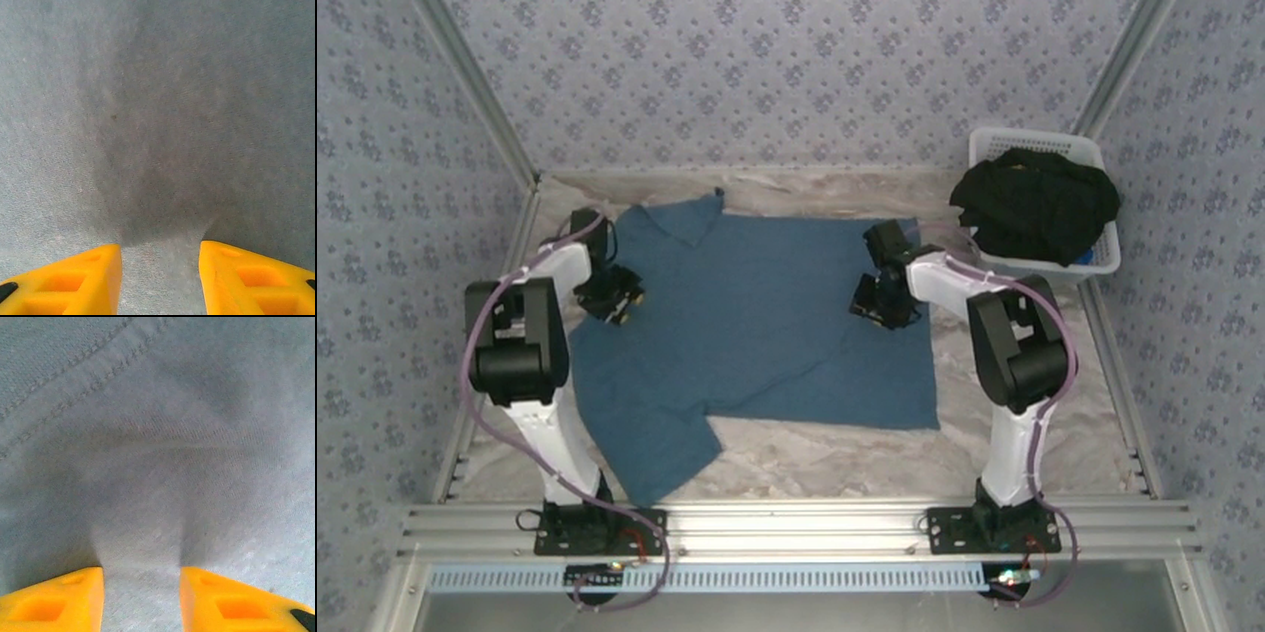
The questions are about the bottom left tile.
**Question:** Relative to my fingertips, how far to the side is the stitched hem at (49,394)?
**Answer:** 24 mm left.

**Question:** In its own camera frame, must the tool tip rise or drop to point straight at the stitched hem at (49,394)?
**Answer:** Up.

